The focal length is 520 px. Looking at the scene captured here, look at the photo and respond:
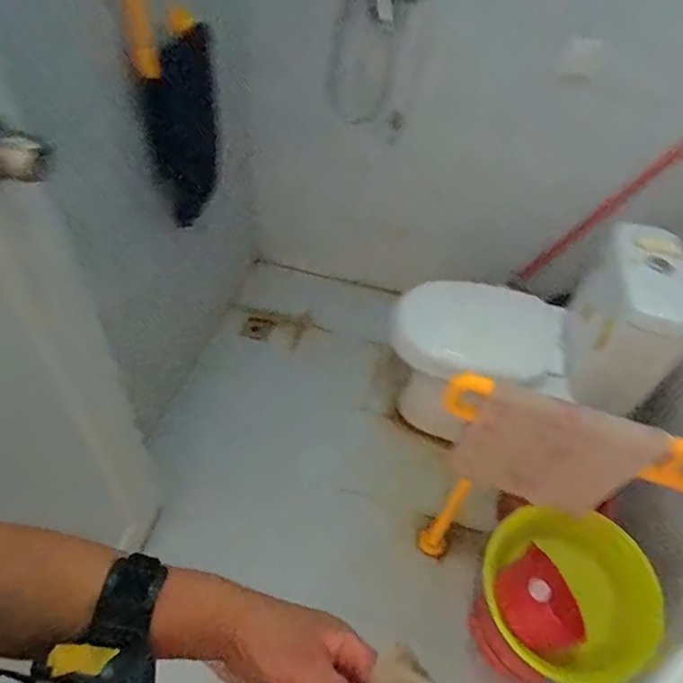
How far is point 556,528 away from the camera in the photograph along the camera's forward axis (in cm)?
106.0

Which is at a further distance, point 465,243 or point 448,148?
point 465,243

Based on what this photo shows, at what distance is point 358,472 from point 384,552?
0.703ft

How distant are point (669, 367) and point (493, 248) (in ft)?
3.071

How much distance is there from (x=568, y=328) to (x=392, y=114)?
76.8cm

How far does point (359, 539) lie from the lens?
135.9 cm

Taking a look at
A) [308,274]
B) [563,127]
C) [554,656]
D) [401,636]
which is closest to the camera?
[554,656]

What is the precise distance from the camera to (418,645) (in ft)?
4.135

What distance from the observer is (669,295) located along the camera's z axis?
45.19 inches

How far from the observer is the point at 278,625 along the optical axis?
13.63 inches

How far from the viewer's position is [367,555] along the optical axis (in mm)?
1351

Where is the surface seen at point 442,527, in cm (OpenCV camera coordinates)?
(25.9, 47.5, 131.9)

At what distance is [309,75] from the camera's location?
132.6 cm

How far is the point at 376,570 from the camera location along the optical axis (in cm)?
133.9

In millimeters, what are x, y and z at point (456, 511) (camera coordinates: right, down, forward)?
(295, 439, 1328)

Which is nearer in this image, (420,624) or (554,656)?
(554,656)

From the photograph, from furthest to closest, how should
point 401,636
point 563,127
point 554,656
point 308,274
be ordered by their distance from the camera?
point 308,274, point 563,127, point 401,636, point 554,656

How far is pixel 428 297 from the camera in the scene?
162.1cm

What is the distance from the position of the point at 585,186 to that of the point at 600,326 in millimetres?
618

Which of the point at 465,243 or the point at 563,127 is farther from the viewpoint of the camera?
the point at 465,243

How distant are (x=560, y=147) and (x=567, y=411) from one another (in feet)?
3.305

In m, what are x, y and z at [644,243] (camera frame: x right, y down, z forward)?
(0.702, -0.228, 1.194)

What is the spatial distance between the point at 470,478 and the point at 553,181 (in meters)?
0.994
